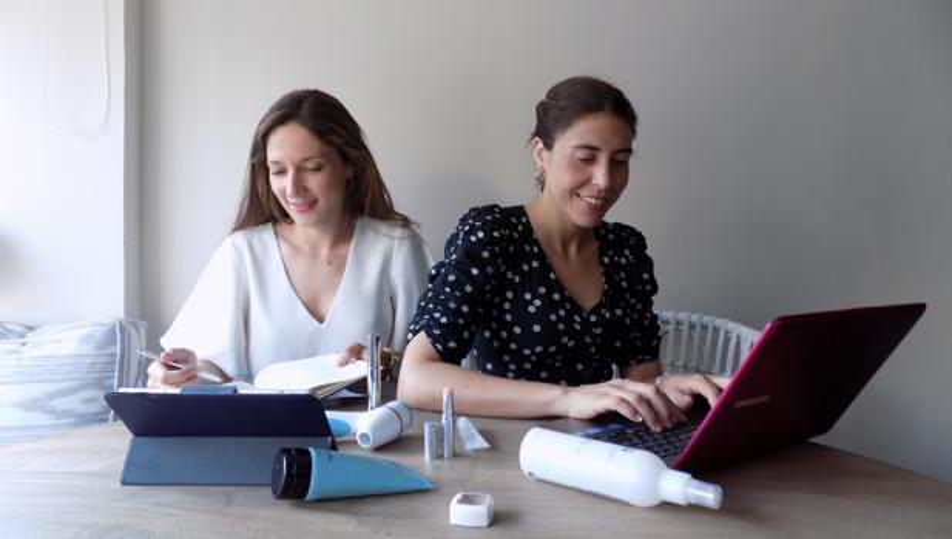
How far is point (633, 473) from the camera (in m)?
0.750
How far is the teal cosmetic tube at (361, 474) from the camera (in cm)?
74.2
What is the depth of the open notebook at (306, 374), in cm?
114.1
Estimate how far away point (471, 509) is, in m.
0.705
